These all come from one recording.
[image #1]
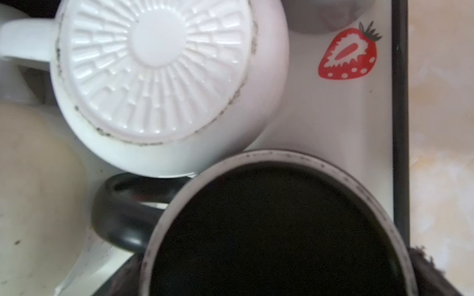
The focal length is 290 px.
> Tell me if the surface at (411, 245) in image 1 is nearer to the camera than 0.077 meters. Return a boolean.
false
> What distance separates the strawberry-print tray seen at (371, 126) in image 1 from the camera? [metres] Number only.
0.170
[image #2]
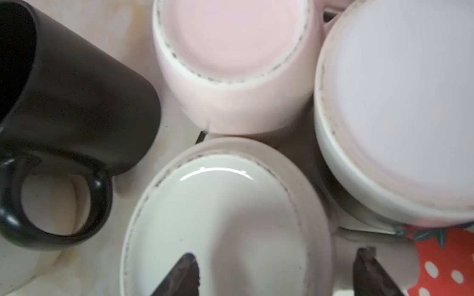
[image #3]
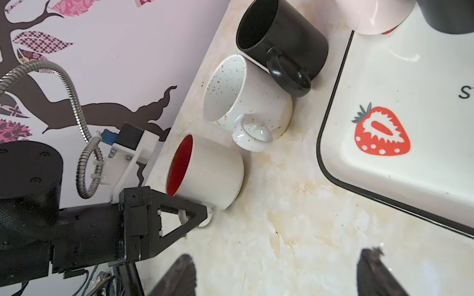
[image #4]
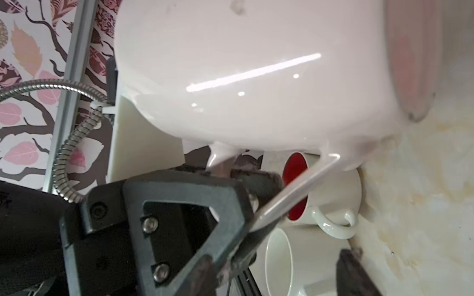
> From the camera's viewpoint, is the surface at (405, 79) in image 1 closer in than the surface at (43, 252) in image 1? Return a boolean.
false
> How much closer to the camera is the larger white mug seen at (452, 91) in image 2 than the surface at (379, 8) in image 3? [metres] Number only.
0.184
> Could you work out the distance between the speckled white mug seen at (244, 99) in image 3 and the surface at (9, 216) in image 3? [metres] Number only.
0.215
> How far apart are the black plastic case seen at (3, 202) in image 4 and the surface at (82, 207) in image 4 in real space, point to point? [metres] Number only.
0.083
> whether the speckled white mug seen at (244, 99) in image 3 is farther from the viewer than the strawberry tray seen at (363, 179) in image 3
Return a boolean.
true
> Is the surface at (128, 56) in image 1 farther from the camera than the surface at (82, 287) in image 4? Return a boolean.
false
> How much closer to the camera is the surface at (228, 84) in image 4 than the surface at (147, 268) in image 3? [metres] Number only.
0.492
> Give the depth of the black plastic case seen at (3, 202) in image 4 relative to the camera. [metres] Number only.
0.202
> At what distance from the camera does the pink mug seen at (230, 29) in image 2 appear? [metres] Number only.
0.089
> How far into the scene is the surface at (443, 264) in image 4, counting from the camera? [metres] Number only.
0.248
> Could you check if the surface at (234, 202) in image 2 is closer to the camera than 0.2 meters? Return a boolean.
true
